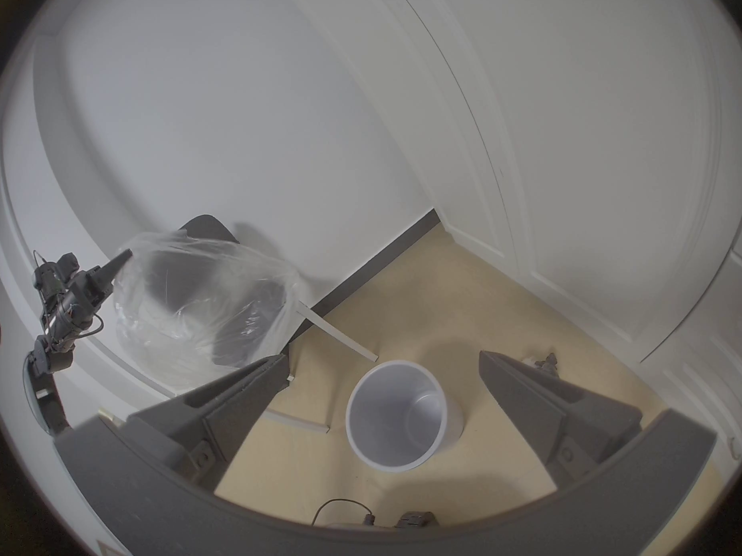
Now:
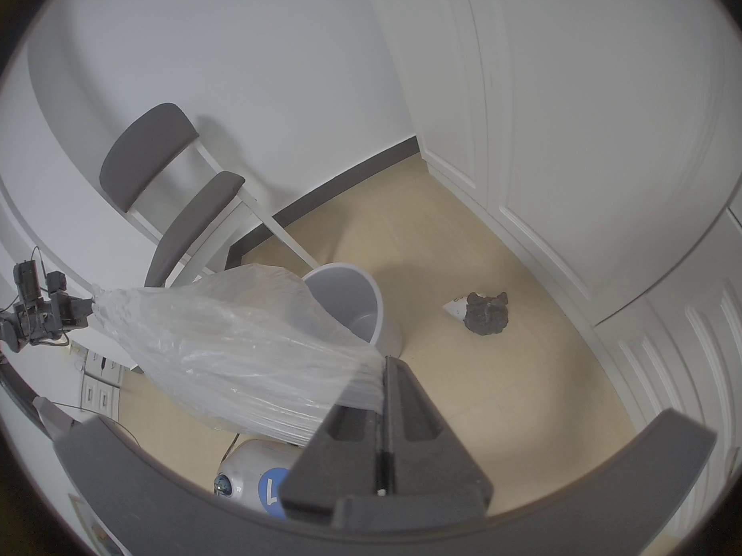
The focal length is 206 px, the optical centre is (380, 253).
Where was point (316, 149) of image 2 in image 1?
[347, 240]
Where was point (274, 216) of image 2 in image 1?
[315, 307]
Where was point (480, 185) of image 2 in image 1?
[508, 254]
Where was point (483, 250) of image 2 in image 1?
[524, 311]
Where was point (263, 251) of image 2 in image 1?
[309, 339]
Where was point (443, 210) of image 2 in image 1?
[477, 278]
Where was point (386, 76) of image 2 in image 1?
[396, 161]
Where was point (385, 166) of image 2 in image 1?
[412, 241]
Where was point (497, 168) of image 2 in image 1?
[522, 240]
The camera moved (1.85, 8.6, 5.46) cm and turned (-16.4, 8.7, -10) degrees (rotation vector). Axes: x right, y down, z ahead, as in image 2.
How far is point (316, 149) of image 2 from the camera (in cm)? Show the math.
Match in image 1: (347, 240)
Lens distortion: too large to triangulate
Depth ≈ 81.9 cm
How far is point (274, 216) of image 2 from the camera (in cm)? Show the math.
Match in image 1: (315, 307)
Lens distortion: too large to triangulate
Depth ≈ 96.2 cm
